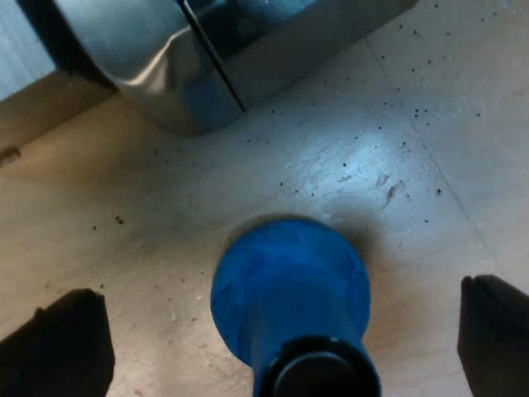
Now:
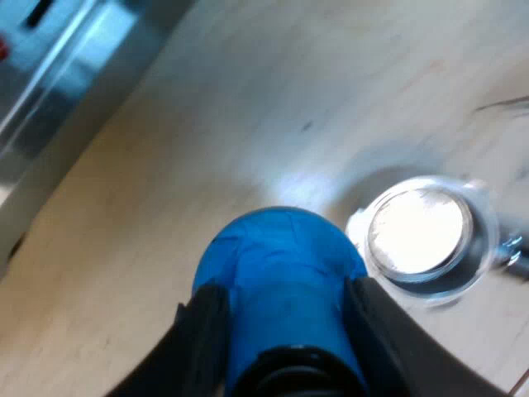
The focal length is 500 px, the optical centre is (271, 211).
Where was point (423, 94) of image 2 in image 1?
out of view
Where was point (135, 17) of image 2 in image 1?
out of view
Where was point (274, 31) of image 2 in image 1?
out of view
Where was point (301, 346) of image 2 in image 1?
moved
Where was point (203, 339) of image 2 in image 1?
on the gripper
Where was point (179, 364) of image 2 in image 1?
on the gripper
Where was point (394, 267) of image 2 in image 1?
out of view
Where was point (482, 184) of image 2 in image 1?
out of view
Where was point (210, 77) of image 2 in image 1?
out of view
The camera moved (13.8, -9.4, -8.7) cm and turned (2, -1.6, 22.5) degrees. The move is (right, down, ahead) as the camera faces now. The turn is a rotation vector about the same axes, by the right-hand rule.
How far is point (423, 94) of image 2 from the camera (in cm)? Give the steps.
In image 1: out of view, so can't triangulate
Estimated depth ≈ 25.2 cm
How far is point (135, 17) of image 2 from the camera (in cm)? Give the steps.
In image 1: out of view, so can't triangulate
Estimated depth ≈ 19.0 cm
